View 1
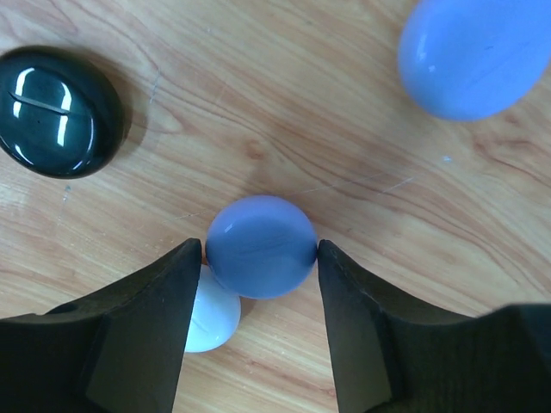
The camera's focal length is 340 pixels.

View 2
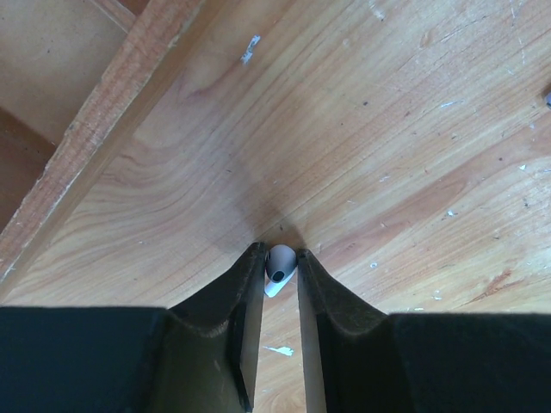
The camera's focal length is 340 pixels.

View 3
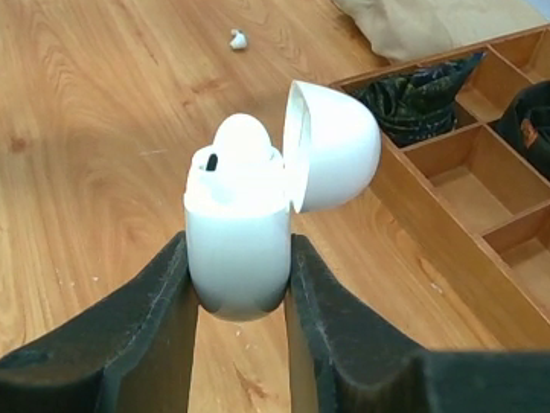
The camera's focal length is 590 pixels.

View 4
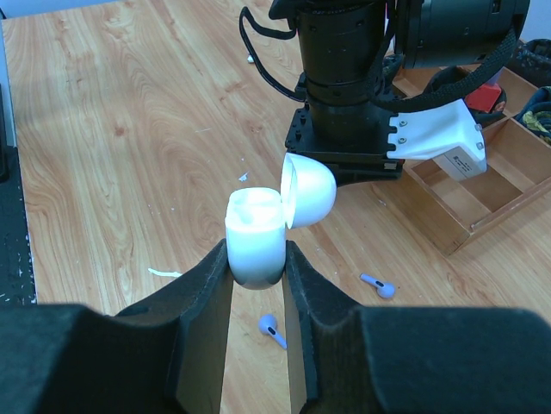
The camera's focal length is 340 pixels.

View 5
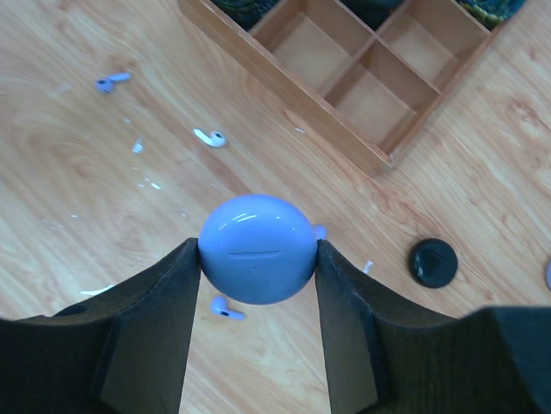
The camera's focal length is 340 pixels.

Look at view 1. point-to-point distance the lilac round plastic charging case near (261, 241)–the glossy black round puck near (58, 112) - 8.6 centimeters
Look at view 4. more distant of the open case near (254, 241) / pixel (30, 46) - pixel (30, 46)
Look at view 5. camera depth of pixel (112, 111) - 32.6 centimeters
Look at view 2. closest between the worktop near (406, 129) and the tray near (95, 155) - the tray
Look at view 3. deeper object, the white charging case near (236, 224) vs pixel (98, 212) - pixel (98, 212)
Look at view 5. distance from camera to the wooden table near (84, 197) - 31.5 centimeters
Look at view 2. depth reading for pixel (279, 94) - 11.1 centimeters
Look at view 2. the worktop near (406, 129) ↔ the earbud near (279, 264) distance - 7.2 centimeters
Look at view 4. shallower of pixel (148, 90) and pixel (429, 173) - pixel (429, 173)
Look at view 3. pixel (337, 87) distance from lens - 47.2 centimeters
